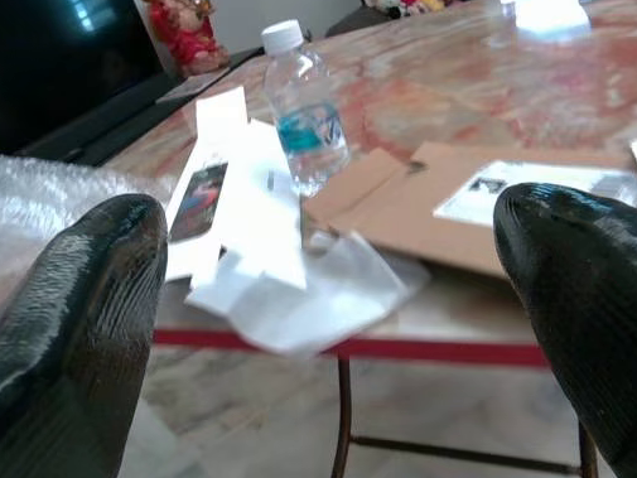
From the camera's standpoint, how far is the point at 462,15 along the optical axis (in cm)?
87.9

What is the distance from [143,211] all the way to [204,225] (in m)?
0.294

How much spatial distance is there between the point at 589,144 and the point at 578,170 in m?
0.064

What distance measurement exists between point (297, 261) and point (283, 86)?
0.485 feet

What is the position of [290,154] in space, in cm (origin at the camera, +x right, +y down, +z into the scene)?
(-2.4, -7.0, 42.5)

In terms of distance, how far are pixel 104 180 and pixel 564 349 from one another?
1.432ft

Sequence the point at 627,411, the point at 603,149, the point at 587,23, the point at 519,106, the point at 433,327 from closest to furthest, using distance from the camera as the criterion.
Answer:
the point at 627,411 < the point at 433,327 < the point at 603,149 < the point at 519,106 < the point at 587,23

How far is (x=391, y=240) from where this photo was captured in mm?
313

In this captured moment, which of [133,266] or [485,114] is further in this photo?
[485,114]

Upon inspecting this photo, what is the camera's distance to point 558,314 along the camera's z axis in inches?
3.19

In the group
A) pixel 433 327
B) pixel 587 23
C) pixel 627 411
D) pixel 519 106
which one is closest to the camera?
pixel 627 411

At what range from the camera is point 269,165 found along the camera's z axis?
46.9 cm

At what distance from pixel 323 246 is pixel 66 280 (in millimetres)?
285

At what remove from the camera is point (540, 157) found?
376mm

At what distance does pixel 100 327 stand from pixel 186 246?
297mm

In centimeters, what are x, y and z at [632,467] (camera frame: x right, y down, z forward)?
(4.1, 3.0, 6.9)

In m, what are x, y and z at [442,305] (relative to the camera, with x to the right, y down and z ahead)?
(0.067, 0.037, 0.285)

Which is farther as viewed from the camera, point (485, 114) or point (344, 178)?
point (485, 114)

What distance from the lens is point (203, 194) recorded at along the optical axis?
1.379ft

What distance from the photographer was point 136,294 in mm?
76

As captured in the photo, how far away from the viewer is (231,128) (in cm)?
55.1

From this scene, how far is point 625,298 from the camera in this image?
0.066 m

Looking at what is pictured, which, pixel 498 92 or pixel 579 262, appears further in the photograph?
pixel 498 92
